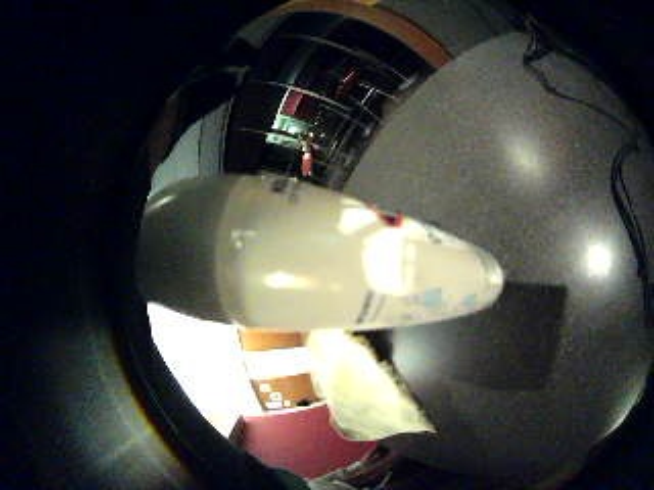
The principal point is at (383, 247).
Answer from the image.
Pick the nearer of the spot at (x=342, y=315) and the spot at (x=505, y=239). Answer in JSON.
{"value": "spot at (x=342, y=315)"}
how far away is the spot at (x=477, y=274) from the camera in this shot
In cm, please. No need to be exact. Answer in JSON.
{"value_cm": 10}
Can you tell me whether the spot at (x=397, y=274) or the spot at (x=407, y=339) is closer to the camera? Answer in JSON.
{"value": "spot at (x=397, y=274)"}
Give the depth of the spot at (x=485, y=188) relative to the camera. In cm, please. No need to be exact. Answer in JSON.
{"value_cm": 16}
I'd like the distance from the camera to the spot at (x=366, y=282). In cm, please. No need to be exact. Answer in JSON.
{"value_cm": 6}
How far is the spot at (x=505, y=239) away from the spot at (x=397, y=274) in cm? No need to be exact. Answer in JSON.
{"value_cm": 13}
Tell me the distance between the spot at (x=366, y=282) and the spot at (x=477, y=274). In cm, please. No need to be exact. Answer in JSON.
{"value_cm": 8}
